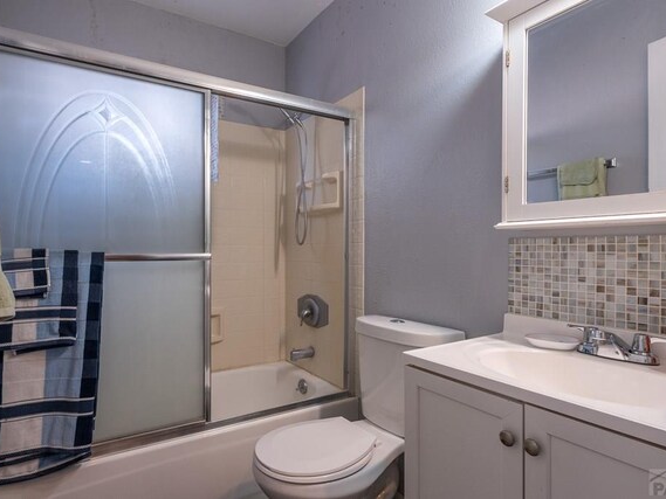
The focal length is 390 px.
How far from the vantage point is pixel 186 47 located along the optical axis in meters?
2.27

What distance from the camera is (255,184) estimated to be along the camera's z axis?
2.53m

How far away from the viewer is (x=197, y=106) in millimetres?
1556

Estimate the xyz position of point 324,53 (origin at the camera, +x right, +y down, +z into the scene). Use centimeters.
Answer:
(-5, -113, 225)

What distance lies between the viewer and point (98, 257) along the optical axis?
1329 mm

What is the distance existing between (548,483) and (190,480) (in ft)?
4.24

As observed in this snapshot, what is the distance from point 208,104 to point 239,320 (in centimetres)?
137

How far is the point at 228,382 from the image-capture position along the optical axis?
2.28 meters

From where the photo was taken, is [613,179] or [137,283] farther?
[137,283]

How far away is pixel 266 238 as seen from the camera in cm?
257

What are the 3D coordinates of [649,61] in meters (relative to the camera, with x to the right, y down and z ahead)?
(0.78, -0.47, 0.99)

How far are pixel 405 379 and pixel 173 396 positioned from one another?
96 cm

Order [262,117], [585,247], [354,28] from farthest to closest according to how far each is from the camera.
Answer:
[262,117]
[354,28]
[585,247]

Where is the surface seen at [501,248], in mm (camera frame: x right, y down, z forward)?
(562, -4, 1322)

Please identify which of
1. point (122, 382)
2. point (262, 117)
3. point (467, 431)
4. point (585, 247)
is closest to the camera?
point (467, 431)

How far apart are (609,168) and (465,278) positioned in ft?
1.85

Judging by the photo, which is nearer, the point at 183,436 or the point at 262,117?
the point at 183,436

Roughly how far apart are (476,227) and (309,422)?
0.99 meters

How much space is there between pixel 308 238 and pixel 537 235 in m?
1.38

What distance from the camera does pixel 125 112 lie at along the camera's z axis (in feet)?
4.62

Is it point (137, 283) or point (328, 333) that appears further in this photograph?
point (328, 333)

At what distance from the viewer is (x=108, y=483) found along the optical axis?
1340 mm

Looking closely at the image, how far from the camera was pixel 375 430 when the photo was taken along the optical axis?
155cm
